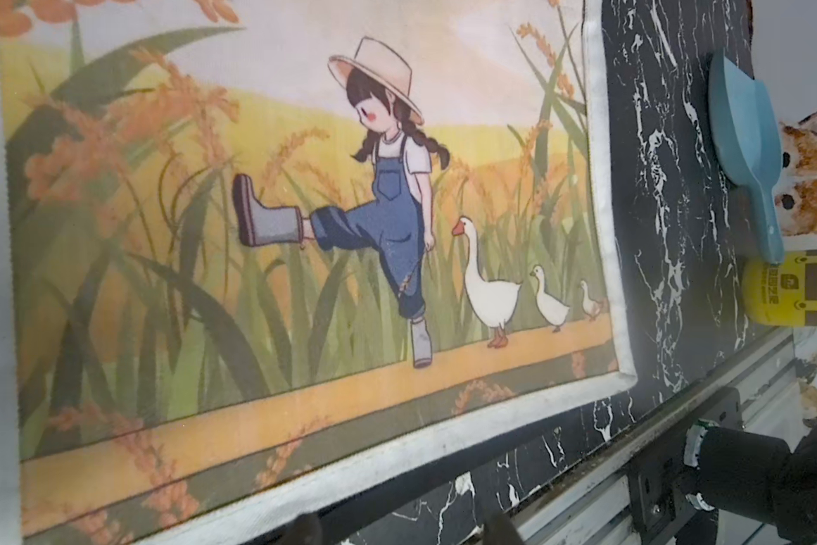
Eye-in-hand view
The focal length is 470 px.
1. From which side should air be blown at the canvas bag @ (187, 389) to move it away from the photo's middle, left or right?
right
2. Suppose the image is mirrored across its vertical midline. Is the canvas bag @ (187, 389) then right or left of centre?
right
